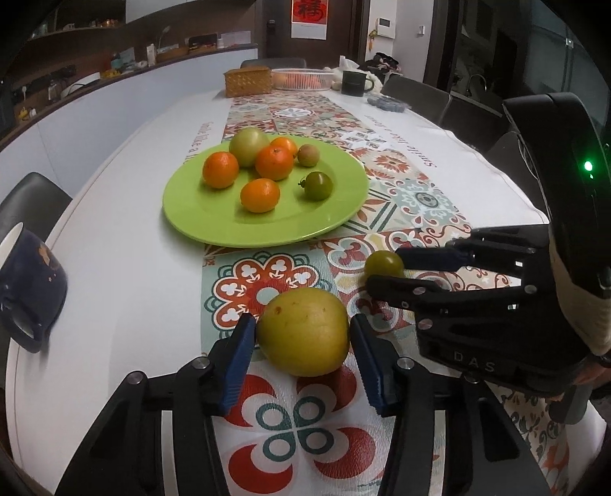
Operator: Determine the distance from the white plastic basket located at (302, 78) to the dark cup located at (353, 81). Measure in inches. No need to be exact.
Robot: 7
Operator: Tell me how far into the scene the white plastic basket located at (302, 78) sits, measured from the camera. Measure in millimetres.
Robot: 655
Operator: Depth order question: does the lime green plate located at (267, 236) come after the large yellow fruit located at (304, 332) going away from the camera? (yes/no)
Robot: Yes
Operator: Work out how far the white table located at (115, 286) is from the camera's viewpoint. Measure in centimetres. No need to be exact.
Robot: 16
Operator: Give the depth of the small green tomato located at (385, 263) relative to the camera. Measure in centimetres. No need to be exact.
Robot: 16
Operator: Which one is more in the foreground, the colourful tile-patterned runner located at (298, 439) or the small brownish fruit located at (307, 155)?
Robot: colourful tile-patterned runner
